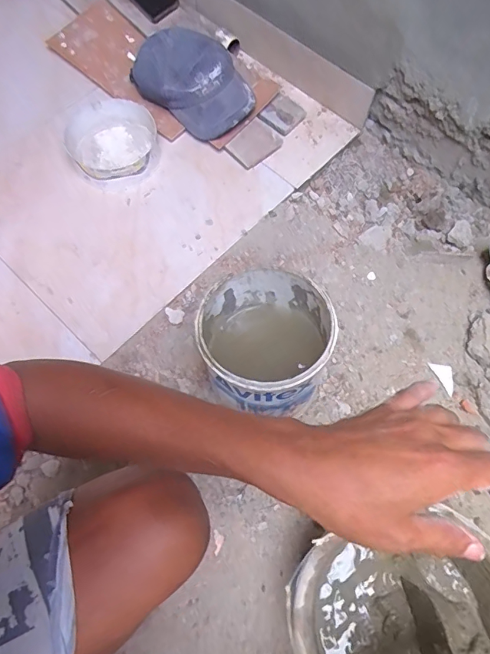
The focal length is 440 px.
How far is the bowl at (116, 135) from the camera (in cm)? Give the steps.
Edges: (64, 140), (157, 140)
Physical span ≈ 18.1 cm
Span in the image = 157 - 64 = 93 px
Distance from the camera = focal length · physical span / span in the image = 440 · 18.1 / 93 = 85.6 cm
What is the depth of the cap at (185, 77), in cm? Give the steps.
Edges: (145, 40), (245, 119)
Physical span ≈ 25.3 cm
Span in the image = √((245 - 145)² + (119 - 40)²) = 127 px
Distance from the camera = focal length · physical span / span in the image = 440 · 25.3 / 127 = 87.7 cm
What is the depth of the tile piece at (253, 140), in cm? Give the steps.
Edges: (271, 128), (238, 162)
Physical span ≈ 9.4 cm
Span in the image = √((271 - 238)² + (162 - 128)²) = 47 px
Distance from the camera = focal length · physical span / span in the image = 440 · 9.4 / 47 = 88.0 cm
